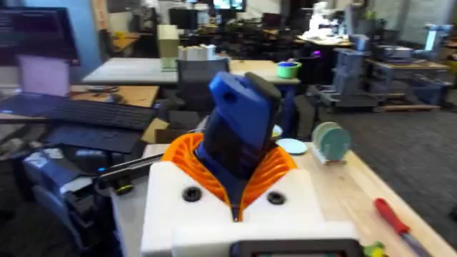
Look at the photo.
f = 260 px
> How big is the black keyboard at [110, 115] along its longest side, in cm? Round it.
44
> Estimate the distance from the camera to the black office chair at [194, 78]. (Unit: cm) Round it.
220
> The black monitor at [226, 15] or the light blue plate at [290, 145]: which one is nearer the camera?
light blue plate
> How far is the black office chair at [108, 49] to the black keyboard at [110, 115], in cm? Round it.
242
